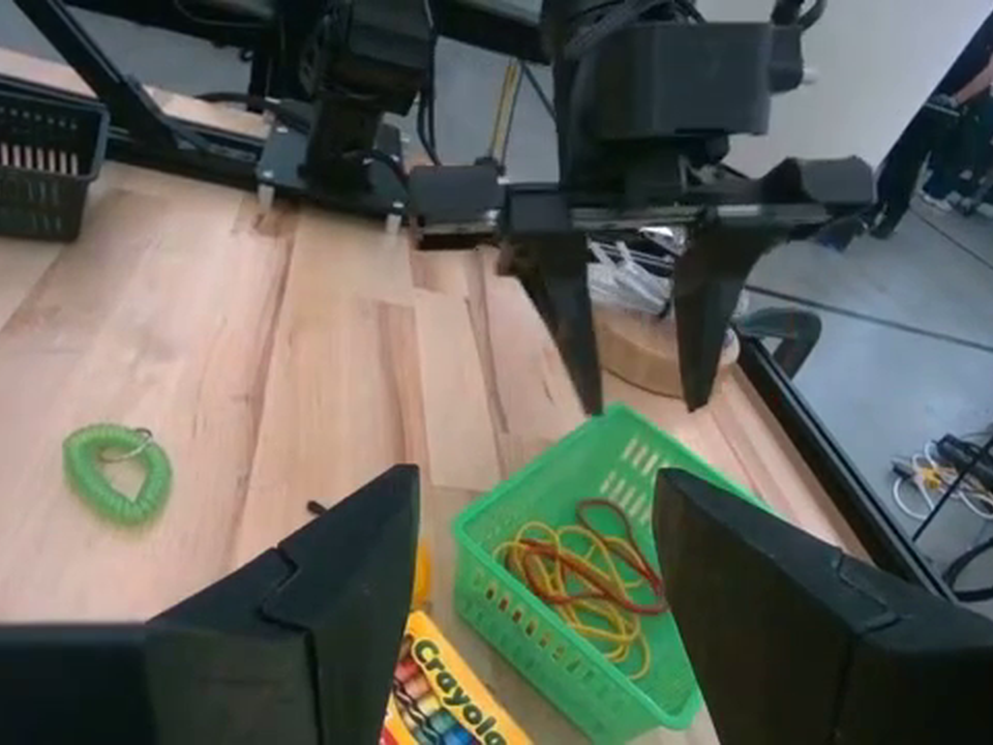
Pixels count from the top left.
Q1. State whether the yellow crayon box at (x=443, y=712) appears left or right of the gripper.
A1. Left.

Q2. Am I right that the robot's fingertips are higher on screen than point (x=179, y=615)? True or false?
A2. True.

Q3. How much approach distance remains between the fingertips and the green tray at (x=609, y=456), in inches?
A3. 9.5in along the approach axis.

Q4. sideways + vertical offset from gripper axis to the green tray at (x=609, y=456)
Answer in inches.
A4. To line the gripper up with the green tray at (x=609, y=456) in its own frame, it should move 2.2in to the right and 4.6in down.

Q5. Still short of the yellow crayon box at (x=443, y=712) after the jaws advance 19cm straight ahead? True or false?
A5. False

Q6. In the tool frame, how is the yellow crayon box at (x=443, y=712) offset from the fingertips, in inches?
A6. Shift 1.1in to the left, 5.6in down and 3.4in forward.

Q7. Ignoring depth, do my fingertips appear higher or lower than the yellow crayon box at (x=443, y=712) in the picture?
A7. In the picture, the fingertips appear higher than the yellow crayon box at (x=443, y=712).

